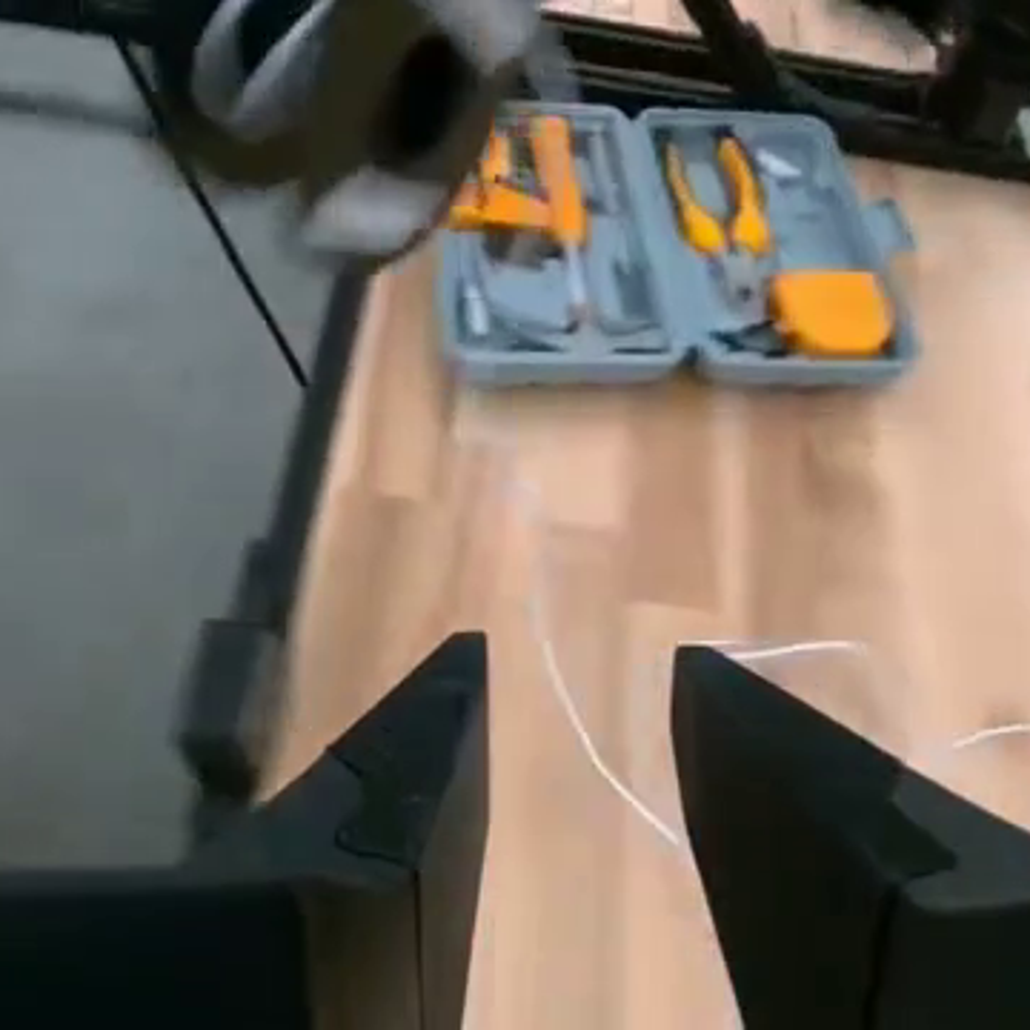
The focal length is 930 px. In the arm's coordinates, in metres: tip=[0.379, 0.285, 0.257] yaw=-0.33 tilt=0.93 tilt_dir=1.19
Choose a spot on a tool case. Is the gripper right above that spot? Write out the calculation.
Tool case: at (662, 324)
Where the gripper would land: (484, 966)
Error right in the picture: about 0.086 m
Error up in the picture: about 0.289 m
Picture right, in the arm's axes = (cos(yaw), sin(yaw)) = (cos(-0.33), sin(-0.33)) = (0.946, -0.324)
Picture up, in the arm's axes = (-sin(yaw), cos(yaw)) = (0.324, 0.946)
Move = error right * picture right + error up * picture up = 0.086 * (0.946, -0.324) + 0.289 * (0.324, 0.946) = (0.175, 0.246) m
Goal = tip + move = (0.379, 0.285) + (0.175, 0.246) = (0.554, 0.531) m
Distance to move = sqrt(0.175^2 + 0.246^2) = 0.302 m
Lined up (within 0.02 m)? 0.302 >= 0.02, so no
